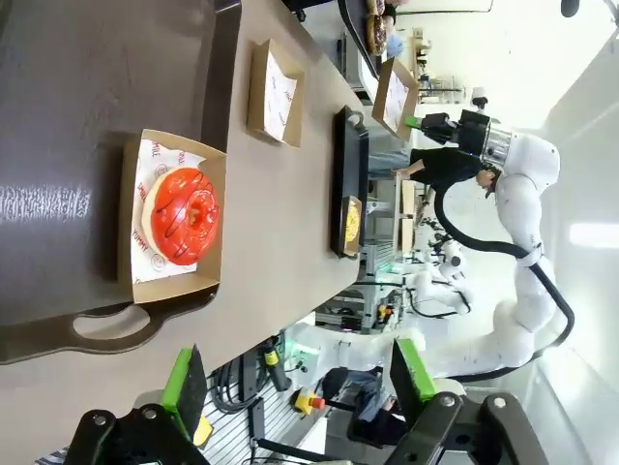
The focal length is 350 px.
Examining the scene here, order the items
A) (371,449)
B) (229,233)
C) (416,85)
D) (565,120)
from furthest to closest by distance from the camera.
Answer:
(371,449) → (565,120) → (416,85) → (229,233)

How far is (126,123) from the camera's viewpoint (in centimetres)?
27.1

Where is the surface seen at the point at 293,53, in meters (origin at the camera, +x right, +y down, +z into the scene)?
(-0.028, -0.338, 0.587)

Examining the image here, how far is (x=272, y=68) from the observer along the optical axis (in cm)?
51.3

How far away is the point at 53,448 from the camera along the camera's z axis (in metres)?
0.20

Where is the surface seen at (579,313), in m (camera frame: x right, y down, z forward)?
(2.430, 0.683, 2.421)

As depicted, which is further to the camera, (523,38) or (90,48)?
(523,38)

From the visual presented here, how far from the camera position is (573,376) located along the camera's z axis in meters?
2.32

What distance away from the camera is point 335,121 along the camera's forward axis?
84.0cm

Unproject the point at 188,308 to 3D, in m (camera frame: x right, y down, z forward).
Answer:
(-0.124, 0.073, 0.341)

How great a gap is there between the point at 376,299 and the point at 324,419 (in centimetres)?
142.6

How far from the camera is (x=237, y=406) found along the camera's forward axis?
2.458 feet

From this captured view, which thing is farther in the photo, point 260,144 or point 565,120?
point 565,120

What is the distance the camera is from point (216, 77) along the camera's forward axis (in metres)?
0.37

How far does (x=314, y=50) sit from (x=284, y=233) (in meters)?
0.41

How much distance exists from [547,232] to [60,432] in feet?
13.97

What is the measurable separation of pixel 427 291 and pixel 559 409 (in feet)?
6.18

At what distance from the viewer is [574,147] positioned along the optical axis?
8.594 feet

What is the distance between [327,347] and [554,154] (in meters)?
0.81

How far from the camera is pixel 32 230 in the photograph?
7.70 inches

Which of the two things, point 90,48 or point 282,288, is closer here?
point 90,48

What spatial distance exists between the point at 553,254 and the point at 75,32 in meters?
4.10

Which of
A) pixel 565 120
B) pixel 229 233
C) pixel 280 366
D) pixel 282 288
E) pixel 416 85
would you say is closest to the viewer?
pixel 229 233
